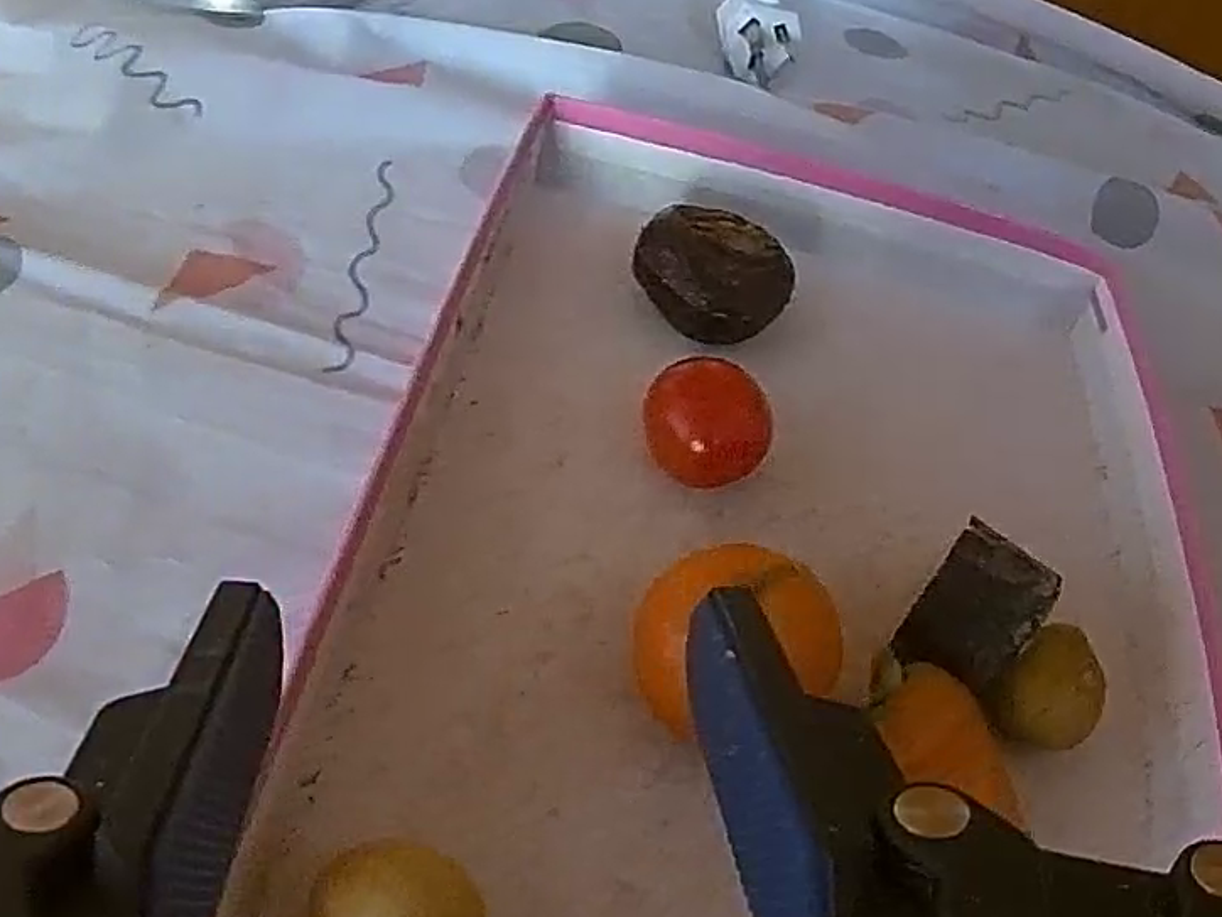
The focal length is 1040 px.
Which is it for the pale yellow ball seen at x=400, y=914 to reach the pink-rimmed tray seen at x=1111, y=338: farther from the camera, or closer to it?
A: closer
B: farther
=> B
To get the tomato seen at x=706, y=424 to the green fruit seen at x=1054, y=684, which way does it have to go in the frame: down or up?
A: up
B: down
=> B
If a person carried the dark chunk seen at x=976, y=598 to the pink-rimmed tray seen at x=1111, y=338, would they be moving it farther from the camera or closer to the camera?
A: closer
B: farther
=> B
